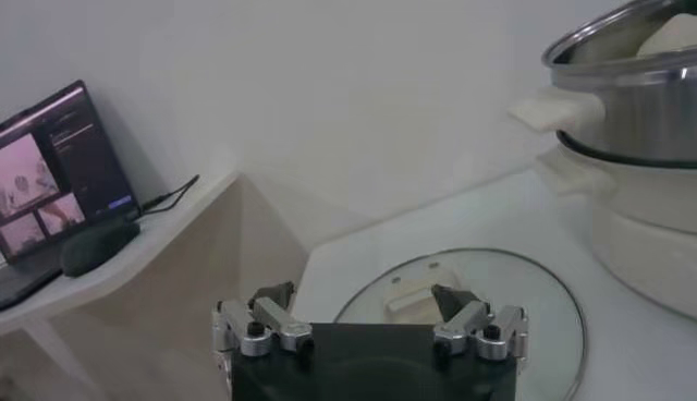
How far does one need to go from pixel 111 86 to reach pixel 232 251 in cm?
37.9

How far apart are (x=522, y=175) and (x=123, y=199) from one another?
71.1cm

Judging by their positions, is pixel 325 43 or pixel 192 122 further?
pixel 192 122

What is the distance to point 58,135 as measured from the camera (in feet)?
2.16

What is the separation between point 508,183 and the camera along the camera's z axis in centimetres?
59.5

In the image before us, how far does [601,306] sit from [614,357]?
56 mm

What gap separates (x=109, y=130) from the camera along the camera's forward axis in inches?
26.86

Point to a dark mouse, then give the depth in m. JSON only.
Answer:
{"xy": [99, 245], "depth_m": 0.451}

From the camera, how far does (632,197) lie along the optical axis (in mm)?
271

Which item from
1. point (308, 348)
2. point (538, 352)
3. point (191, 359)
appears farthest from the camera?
point (191, 359)

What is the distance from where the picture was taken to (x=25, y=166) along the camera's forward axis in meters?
0.68

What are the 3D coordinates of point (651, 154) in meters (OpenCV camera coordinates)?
(0.204, -0.032, 0.239)

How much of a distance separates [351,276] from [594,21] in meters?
0.43

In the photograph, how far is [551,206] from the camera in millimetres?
494

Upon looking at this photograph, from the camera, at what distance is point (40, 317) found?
15.91 inches

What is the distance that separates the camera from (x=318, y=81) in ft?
1.98

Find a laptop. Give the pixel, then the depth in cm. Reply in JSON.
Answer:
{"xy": [54, 163], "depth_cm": 66.9}

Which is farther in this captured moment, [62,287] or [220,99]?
[220,99]

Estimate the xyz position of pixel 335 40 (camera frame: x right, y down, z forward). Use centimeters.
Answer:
(-2.3, -25.9, 57.5)
